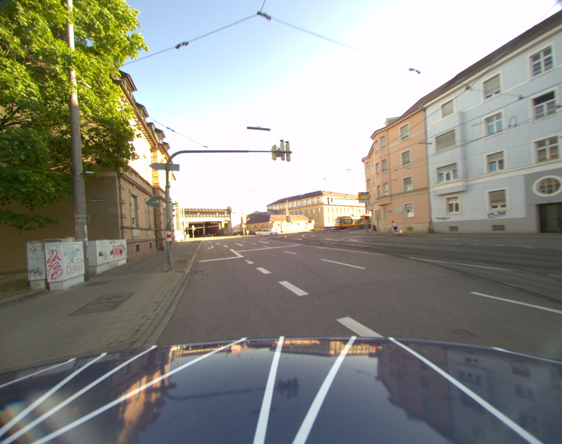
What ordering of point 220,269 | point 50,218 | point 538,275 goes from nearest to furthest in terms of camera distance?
point 538,275 → point 220,269 → point 50,218

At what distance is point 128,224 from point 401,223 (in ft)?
98.2

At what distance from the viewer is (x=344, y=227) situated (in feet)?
198

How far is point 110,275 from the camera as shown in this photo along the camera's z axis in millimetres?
9104

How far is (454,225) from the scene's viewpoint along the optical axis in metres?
22.4

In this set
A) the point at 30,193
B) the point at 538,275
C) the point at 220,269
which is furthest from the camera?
the point at 220,269

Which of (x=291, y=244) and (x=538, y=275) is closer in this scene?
(x=538, y=275)

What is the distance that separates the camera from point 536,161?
55.5ft

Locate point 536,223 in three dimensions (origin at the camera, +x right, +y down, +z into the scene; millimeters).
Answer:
(20476, 156, 16876)

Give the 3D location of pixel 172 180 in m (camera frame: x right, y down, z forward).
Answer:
(-16.05, -6.15, 31.95)

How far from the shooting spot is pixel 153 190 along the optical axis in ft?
65.7

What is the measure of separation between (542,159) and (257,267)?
2511cm

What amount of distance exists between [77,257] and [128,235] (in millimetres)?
6716

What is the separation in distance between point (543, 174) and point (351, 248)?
1653cm

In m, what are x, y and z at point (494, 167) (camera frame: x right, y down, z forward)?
(21.97, -5.59, 21.98)

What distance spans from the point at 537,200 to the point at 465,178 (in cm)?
542

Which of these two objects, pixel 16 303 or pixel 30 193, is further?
pixel 30 193

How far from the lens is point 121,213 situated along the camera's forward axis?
12.3 metres

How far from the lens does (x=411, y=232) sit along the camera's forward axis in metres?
27.3

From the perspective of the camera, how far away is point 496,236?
18.1 meters

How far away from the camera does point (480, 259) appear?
328 inches

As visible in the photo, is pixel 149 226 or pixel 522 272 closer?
pixel 522 272

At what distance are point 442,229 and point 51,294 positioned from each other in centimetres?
3023
